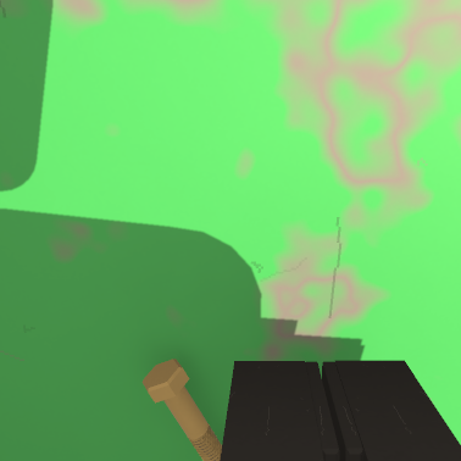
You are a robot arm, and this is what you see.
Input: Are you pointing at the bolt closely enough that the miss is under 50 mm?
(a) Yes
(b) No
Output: (a) Yes
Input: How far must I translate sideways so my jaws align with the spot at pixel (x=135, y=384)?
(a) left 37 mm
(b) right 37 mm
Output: (a) left 37 mm
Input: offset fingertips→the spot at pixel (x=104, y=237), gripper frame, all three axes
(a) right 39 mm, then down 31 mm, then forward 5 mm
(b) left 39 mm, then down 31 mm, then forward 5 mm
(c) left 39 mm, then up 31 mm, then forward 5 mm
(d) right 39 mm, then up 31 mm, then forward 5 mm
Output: (c) left 39 mm, then up 31 mm, then forward 5 mm
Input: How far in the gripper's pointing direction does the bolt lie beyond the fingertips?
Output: 9 mm
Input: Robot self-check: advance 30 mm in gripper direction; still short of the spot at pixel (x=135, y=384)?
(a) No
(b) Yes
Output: (a) No
